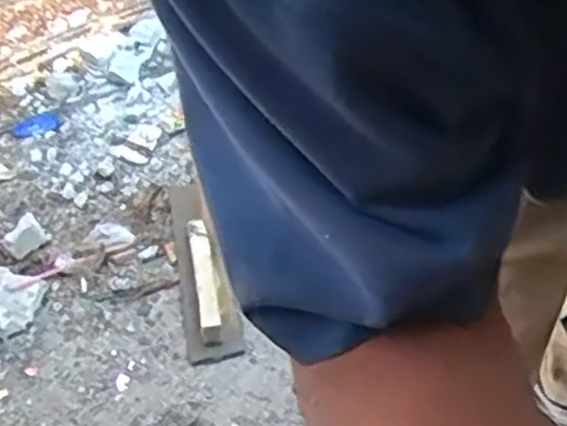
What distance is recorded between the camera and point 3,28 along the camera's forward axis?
78.19 inches

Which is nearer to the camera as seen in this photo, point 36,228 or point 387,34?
point 387,34

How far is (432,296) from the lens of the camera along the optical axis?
257 millimetres

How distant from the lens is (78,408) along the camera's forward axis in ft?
4.157

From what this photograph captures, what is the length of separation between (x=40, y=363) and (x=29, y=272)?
0.649 ft

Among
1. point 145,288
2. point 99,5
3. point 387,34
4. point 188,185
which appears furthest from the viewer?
point 99,5

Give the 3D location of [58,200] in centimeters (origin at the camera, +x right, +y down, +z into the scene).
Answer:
(-48.0, -2.7, 162.5)

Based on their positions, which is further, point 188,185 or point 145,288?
point 188,185

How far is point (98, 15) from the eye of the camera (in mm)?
1990

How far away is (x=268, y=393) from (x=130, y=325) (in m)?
0.283

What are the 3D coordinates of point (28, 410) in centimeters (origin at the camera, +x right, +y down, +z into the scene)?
(-42.7, 33.0, 127.4)

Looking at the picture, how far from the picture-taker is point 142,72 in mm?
1860

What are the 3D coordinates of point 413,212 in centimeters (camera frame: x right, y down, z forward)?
(4.1, 0.0, 24.0)

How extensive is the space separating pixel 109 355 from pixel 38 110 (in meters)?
0.758

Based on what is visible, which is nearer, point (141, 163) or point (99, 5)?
point (141, 163)

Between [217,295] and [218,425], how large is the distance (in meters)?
0.233

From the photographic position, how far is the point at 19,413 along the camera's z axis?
1.271m

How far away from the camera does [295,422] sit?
125.3 centimetres

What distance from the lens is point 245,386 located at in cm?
128.7

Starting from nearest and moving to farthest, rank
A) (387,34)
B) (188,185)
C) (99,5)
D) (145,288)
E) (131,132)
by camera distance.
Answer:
(387,34), (145,288), (188,185), (131,132), (99,5)

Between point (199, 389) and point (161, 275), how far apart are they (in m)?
0.254

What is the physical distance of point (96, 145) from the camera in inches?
67.35

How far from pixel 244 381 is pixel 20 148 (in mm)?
813
